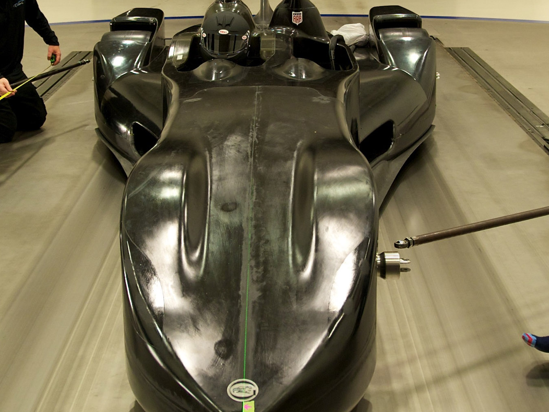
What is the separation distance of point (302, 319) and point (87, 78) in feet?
18.4

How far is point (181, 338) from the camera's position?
8.53 feet

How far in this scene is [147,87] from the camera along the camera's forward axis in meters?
4.86

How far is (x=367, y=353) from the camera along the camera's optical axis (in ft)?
9.10

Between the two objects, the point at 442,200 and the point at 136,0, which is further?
the point at 136,0

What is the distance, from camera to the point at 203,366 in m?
2.54

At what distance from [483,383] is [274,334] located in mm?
1035

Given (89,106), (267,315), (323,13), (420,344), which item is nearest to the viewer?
(267,315)

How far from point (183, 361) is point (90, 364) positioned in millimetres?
954

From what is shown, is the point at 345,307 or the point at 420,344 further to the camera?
the point at 420,344

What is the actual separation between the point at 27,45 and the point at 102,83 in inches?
155

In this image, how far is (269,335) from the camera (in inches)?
102

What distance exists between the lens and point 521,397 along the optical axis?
10.5ft

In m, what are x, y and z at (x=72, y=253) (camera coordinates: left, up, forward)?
(0.97, -0.23, 4.34)

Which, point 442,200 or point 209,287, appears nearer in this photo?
point 209,287

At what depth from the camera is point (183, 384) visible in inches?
100

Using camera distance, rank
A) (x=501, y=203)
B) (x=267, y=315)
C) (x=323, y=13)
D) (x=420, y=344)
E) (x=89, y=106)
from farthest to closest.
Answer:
1. (x=323, y=13)
2. (x=89, y=106)
3. (x=501, y=203)
4. (x=420, y=344)
5. (x=267, y=315)

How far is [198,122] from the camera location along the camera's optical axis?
3.35 meters

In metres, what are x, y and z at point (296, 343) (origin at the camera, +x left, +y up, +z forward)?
(-0.06, -0.38, 2.59)

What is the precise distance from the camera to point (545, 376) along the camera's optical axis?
3323 millimetres

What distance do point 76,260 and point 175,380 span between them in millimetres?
1860

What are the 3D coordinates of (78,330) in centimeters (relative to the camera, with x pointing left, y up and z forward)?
(79, -50, 364)

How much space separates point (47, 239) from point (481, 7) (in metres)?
8.19
